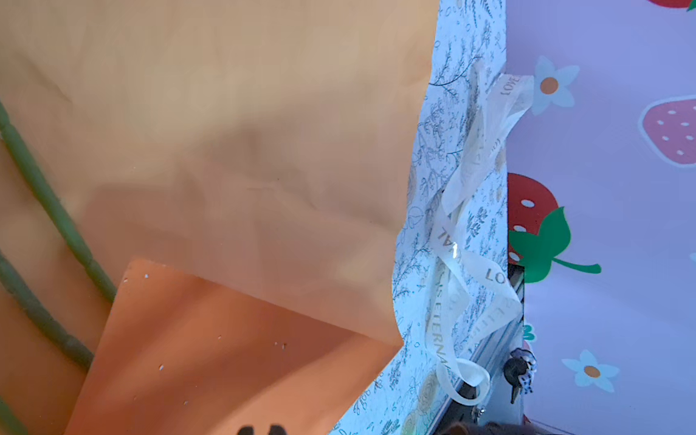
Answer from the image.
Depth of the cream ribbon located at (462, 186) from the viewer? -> 413mm
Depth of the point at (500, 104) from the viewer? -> 443mm
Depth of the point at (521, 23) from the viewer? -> 526mm
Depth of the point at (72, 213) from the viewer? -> 127mm
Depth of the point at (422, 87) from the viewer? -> 337mm
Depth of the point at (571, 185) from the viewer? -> 571mm
